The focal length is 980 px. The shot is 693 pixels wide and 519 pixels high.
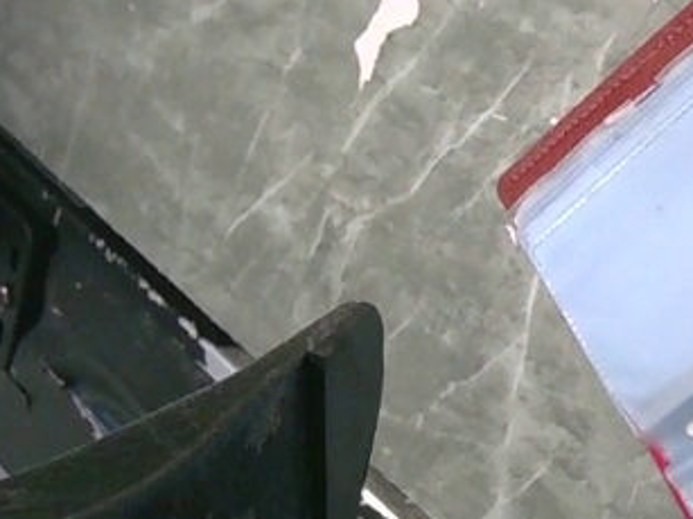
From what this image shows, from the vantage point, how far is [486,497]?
0.899 ft

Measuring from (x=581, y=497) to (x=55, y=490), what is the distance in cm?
18.5

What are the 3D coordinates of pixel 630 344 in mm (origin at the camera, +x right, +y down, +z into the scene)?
(65, 20, 221)

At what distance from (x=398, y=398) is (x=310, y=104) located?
3.73 inches

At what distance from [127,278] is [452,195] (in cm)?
16.6

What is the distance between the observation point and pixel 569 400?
0.821ft

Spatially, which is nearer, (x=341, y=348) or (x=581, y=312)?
(x=341, y=348)

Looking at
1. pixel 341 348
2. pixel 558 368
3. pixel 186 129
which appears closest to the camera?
pixel 341 348

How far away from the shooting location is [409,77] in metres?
0.283

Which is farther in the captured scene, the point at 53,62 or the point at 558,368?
the point at 53,62

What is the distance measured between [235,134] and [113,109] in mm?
74

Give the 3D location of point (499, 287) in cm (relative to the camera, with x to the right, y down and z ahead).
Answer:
(4.2, 0.8, 26.4)

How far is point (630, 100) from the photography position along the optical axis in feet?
0.725

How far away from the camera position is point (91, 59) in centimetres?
40.8

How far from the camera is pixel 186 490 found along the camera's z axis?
0.088 meters

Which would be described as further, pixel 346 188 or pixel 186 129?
pixel 186 129

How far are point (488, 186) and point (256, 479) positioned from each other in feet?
0.570

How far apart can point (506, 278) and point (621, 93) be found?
6.2cm

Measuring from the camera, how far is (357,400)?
0.464 ft

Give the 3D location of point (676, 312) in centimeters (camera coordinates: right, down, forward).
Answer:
(7.4, 1.2, 21.2)

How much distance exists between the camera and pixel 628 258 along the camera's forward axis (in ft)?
0.720

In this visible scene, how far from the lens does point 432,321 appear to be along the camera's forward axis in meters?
0.284

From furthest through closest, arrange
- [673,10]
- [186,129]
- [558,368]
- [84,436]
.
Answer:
[84,436] > [186,129] > [558,368] > [673,10]
